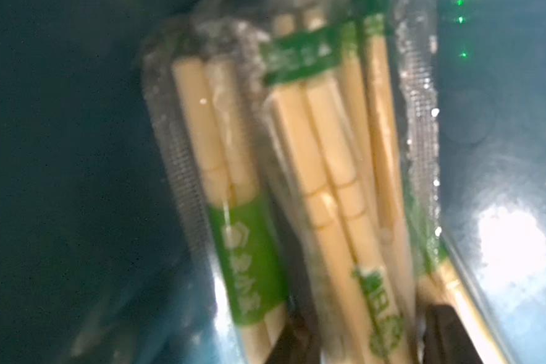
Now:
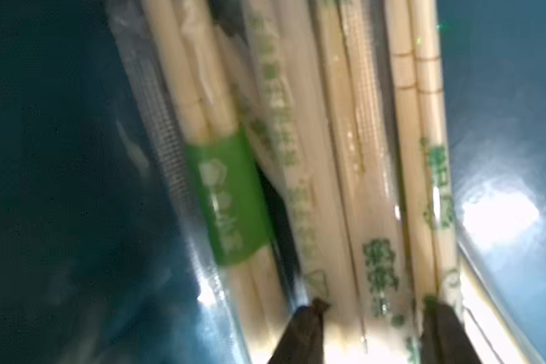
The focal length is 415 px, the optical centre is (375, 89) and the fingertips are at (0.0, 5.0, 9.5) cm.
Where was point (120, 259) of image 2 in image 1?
[146, 298]
